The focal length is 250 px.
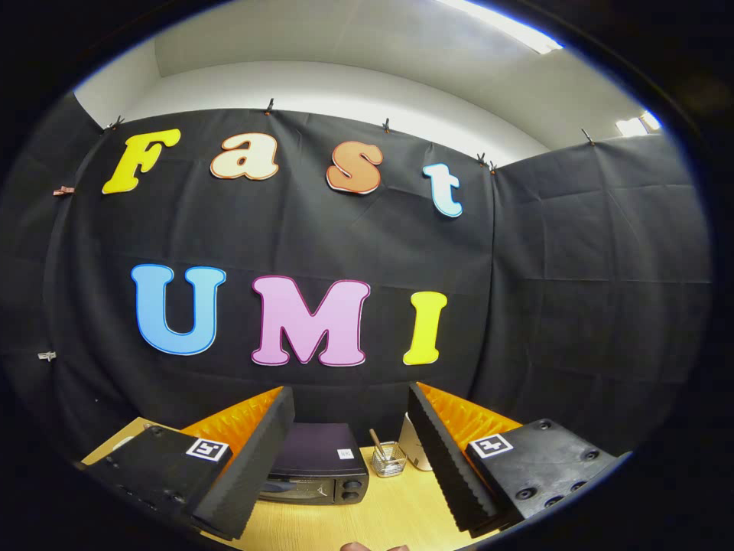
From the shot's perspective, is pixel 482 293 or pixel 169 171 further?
pixel 482 293

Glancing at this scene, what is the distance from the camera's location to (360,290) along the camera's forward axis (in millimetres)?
794

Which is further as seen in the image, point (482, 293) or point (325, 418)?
point (482, 293)

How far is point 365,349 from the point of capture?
78.0 centimetres

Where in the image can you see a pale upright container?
(414, 444)

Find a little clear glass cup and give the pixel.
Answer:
(388, 460)

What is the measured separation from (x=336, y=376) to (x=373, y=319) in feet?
0.828

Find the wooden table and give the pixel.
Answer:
(392, 513)

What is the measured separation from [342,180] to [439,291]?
58.8 cm

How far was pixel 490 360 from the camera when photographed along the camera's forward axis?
91.9 centimetres

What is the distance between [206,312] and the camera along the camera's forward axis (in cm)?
60.9

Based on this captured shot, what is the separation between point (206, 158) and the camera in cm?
63.3

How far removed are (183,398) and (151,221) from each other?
68.3cm

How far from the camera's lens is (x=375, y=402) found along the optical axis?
772mm

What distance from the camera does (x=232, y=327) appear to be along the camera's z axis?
63.6cm

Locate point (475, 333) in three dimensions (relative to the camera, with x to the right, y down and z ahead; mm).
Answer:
(469, 281, 963)

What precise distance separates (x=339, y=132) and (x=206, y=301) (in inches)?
34.39

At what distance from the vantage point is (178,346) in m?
0.558

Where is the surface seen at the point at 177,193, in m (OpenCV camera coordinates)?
(-0.619, -0.317, 0.589)
